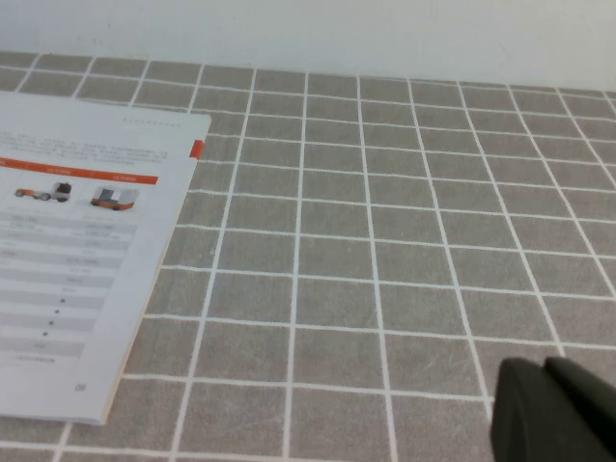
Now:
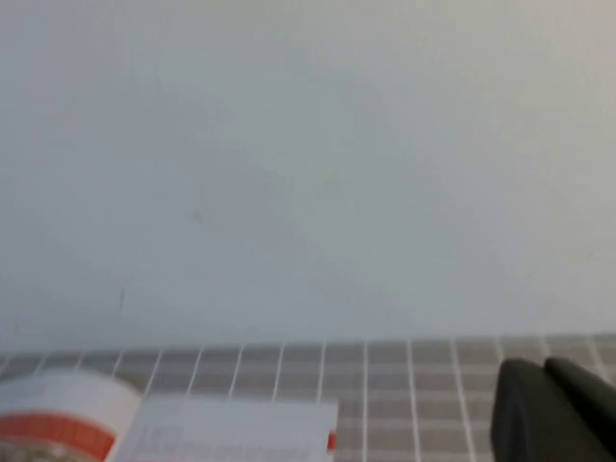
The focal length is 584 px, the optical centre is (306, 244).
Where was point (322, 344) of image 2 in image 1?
[201, 65]
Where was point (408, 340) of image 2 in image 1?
[306, 72]
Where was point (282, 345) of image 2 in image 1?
[149, 60]
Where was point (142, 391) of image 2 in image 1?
out of view
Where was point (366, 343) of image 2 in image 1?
[255, 69]
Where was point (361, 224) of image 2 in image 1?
out of view
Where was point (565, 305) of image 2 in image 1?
[495, 35]
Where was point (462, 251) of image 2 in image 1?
out of view
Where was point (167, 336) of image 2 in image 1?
out of view
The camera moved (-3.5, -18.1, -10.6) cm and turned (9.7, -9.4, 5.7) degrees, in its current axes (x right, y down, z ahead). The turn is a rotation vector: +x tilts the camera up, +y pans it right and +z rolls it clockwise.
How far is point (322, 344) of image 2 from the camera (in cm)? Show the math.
Same point in image 1: (201, 65)
Lens distortion: small
Without the rotation = (201, 65) rotated by (-9.7, 9.4, -5.7) degrees = (288, 177)
Shift in y = 177 − 344 = -167 px
Pixels from centre = 177 − 244 = -67 px
Depth = (focal length × move down − pixels from centre × move ahead) ÷ shift = (584 × (-18.1) − (-67) × (-10.6)) ÷ (-167) = (-10570.4 − 710.2) ÷ (-167) = -11280.6 ÷ (-167) = 67.5 cm
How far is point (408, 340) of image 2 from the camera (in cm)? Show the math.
Same point in image 1: (306, 72)
Lens distortion: small
Without the rotation = (306, 72) rotated by (-9.7, 9.4, -5.7) degrees = (389, 170)
Shift in y = 170 − 340 = -170 px
Pixels from centre = 170 − 244 = -74 px
Depth = (focal length × move down − pixels from centre × move ahead) ÷ shift = (584 × (-18.1) − (-74) × (-10.6)) ÷ (-170) = (-10570.4 − 784.4) ÷ (-170) = -11354.8 ÷ (-170) = 66.8 cm
